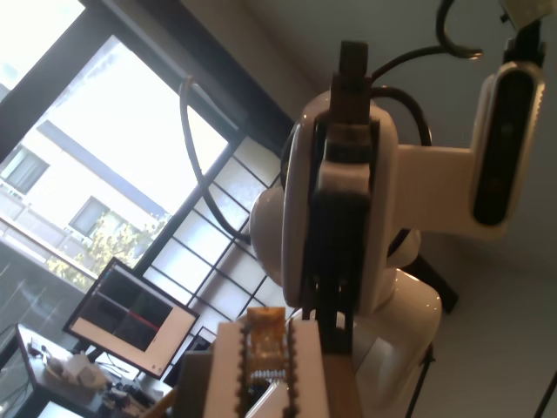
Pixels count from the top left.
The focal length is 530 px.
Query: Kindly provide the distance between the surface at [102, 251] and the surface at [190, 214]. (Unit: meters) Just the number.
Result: 0.53
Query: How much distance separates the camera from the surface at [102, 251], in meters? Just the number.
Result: 2.88
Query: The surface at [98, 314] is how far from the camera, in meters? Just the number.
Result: 2.05
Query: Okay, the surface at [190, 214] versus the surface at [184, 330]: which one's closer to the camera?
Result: surface at [184, 330]
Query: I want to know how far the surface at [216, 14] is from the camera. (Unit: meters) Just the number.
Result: 2.86
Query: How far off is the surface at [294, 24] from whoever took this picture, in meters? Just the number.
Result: 2.76
